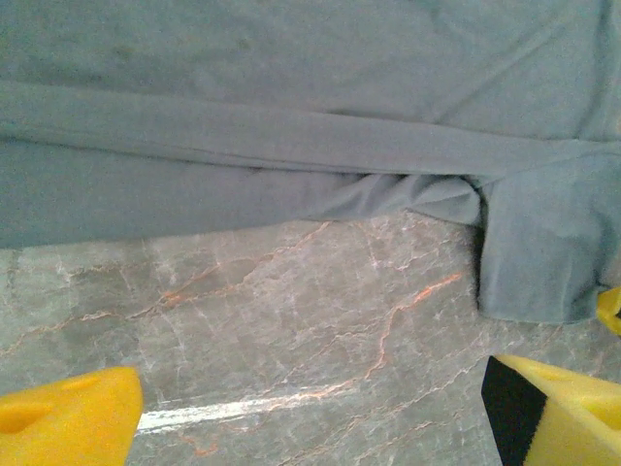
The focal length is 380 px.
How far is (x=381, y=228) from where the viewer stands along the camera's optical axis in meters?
0.296

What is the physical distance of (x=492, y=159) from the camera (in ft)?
1.085

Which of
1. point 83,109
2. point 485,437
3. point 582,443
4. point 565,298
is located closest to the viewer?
point 582,443

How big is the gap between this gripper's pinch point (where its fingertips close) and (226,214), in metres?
0.168

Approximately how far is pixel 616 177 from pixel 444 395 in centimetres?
29.1

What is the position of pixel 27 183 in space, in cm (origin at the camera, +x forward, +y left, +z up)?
(20.2, 14.9, 2.7)

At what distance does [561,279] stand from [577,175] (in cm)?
10.4

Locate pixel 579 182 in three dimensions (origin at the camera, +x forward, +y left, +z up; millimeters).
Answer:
(369, -267, 51)

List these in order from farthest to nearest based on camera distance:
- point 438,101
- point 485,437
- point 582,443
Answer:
point 485,437 → point 438,101 → point 582,443

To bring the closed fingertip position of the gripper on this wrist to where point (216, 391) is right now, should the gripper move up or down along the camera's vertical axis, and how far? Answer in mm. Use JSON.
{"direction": "down", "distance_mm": 67}

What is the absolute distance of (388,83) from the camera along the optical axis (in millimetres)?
299

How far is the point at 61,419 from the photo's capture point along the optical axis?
0.219 feet

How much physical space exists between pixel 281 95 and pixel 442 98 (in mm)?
147

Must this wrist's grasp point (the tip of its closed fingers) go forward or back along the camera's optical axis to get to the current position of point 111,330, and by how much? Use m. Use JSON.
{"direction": "forward", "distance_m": 0.125}

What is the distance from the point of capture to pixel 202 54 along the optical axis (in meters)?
0.240

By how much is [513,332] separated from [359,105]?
0.257 m

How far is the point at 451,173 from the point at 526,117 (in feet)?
0.425

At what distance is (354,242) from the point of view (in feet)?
0.938

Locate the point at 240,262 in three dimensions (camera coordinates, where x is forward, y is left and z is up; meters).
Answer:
(0.250, 0.043, -0.019)

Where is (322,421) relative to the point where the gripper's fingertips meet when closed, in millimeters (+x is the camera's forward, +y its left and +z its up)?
(182, -11, -102)

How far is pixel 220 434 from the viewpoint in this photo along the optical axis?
0.804 ft

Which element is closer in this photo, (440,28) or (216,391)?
(216,391)

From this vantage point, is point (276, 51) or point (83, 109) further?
point (276, 51)

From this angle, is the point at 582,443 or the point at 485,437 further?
the point at 485,437

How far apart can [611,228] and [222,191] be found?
39.9 centimetres

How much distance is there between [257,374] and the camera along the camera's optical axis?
0.837 ft

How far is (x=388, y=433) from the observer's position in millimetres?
300
